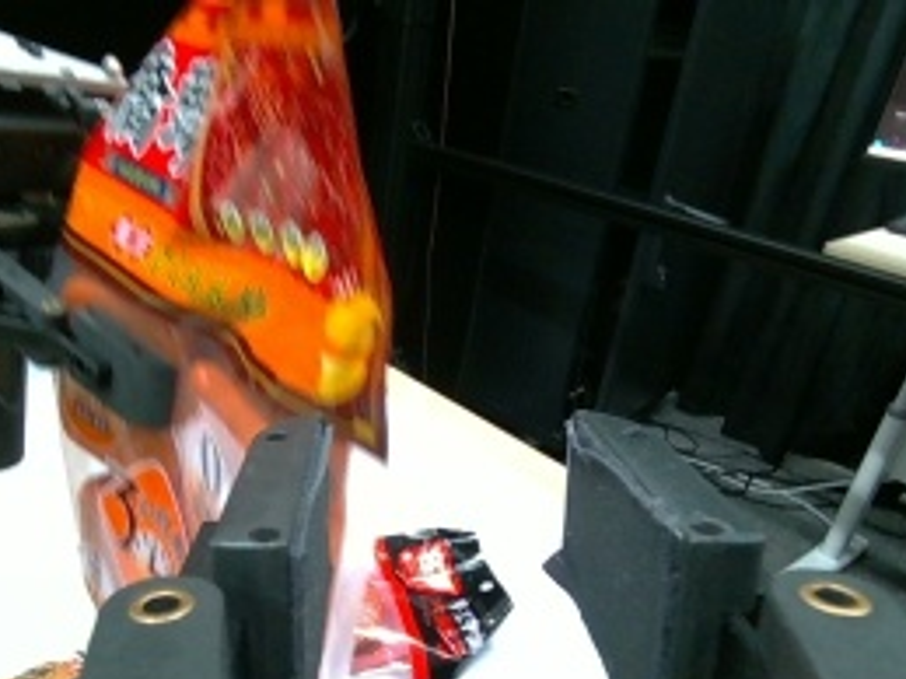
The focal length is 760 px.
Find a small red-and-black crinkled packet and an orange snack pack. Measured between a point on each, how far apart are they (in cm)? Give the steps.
Small red-and-black crinkled packet: at (453, 603), depth ~ 44.9 cm
Orange snack pack: at (222, 236), depth ~ 17.6 cm
Offset across the image ~ 17.0 cm
Depth offset = 44.9 - 17.6 = 27.3 cm
Straight-line distance = sqrt(offset across the image**2 + depth offset**2) = sqrt(17.0**2 + 27.3**2) = 32.2 cm
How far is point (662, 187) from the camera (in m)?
1.642
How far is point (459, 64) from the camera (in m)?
1.651
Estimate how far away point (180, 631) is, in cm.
6.4
